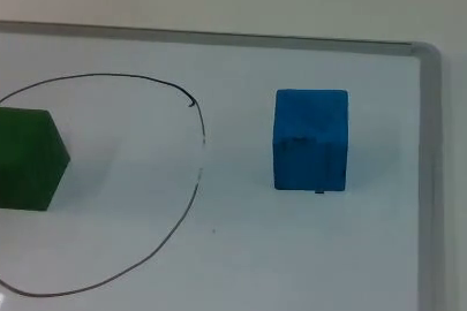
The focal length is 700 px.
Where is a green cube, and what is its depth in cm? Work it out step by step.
Pixel: (8, 157)
Endpoints: (3, 208), (11, 109)
Span in pixels = √((11 − 3)² + (208 − 109)²) = 99 px
Real span ≈ 6.7 cm
Depth = focal length × real span / span in pixels = 700 × 6.7 / 99 = 47.4 cm
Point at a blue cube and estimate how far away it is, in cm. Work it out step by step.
Pixel: (310, 116)
Endpoints: (310, 90), (310, 190)
Span in pixels = 190 − 90 = 100 px
Real span ≈ 6.9 cm
Depth = focal length × real span / span in pixels = 700 × 6.9 / 100 = 48.3 cm
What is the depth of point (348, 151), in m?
0.517
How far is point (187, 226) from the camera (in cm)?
47.4
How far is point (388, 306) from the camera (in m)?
0.431
